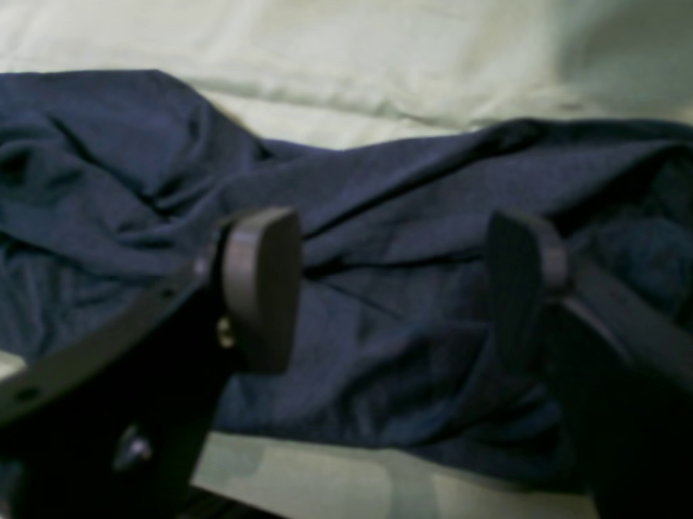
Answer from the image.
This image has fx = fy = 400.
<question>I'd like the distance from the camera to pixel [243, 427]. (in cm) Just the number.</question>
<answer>18.3</answer>
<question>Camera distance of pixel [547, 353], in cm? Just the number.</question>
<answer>7.7</answer>
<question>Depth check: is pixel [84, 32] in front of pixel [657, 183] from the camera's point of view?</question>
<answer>no</answer>
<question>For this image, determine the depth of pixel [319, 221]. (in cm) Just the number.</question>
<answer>19.4</answer>
